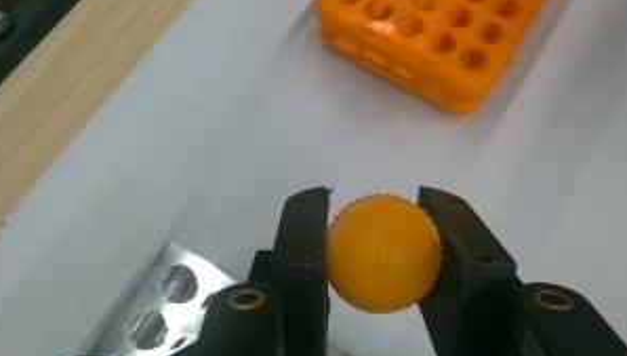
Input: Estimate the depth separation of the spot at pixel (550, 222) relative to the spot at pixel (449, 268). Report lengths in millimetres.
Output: 205 mm
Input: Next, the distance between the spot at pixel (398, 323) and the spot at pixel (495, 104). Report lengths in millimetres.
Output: 165 mm
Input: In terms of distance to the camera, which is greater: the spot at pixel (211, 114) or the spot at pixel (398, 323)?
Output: the spot at pixel (211, 114)
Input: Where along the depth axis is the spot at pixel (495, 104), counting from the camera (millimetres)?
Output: 315 mm
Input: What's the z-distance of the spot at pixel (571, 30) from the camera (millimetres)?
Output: 332 mm
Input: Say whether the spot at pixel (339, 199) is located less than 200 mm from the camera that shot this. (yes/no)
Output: no
